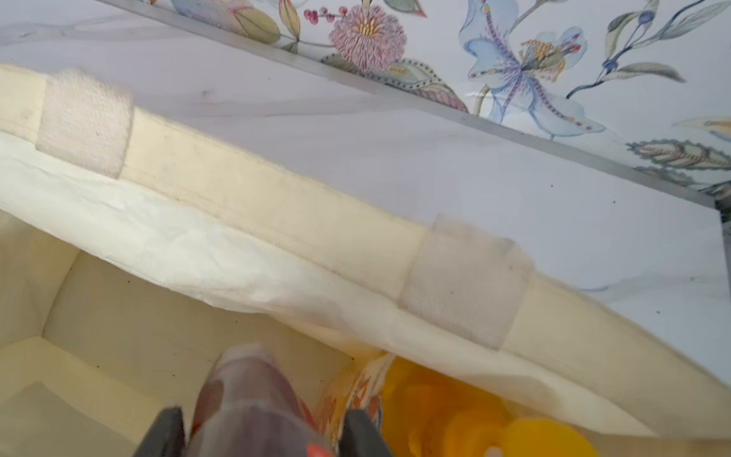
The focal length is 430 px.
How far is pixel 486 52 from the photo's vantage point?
514mm

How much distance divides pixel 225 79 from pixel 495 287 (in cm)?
41.8

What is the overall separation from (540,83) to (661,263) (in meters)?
0.22

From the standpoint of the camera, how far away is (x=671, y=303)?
53.5 centimetres

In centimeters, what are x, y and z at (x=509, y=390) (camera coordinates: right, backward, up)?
(5.1, -18.6, -5.7)

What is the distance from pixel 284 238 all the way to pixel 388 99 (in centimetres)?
40.1

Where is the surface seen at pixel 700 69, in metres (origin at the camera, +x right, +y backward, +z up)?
(0.311, -0.494, 0.147)

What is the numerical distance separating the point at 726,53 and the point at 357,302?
47.8cm

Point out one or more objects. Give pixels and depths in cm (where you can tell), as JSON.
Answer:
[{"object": "dark red dish soap bottle", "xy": [238, 389]}, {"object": "big orange pump bottle", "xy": [477, 456], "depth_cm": 18.8}]

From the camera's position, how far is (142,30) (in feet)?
1.53

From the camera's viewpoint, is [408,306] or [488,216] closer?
[408,306]

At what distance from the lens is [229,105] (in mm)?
467

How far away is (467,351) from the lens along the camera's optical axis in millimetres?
175

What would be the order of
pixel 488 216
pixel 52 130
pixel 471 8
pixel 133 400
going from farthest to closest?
pixel 488 216
pixel 471 8
pixel 133 400
pixel 52 130

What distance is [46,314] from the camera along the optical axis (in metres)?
0.33

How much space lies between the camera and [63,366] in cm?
31.2

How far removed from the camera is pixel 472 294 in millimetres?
166

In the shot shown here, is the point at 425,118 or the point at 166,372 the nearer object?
the point at 166,372
